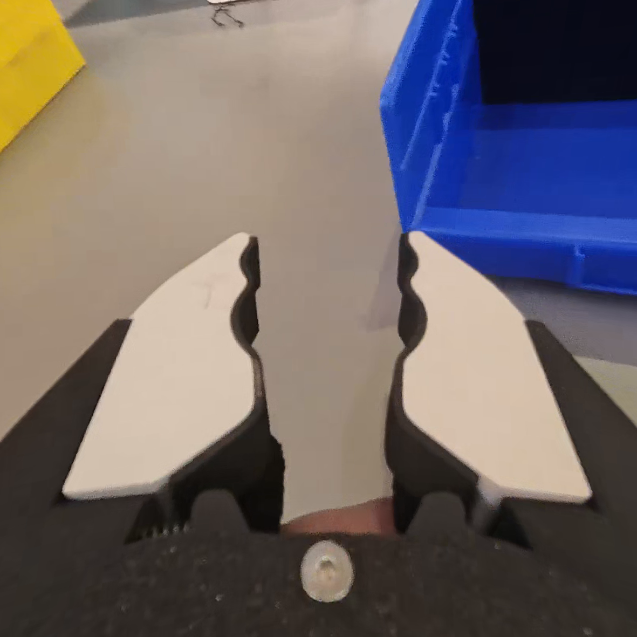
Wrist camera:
Question: distance from camera to the surface at column 2, row 333 in inches? Number only.
Answer: 11.3

Question: What's nearer the camera in this picture, the surface at column 165, row 60 or the surface at column 360, row 395?
Answer: surface at column 360, row 395

Question: Please determine how far apart the surface at column 73, row 515 and the surface at column 202, row 23 are. Measure in inches. Number only.
Answer: 21.9

Question: how far away is the surface at column 616, row 137 from the camera in this shot
Measure in inches. Number only.
Answer: 8.8

Question: how far away is the surface at column 51, row 278 from the camera in this shot
Measure in inches. Number only.
Answer: 12.0

Question: Determine whether the surface at column 73, row 515 is positioned at a distance of less than 1 inch from the camera. Write 1 for yes and 0 for no.
Answer: 0

Question: From the camera, how far is the surface at column 202, row 23 in inches? Number only.
Answer: 18.5

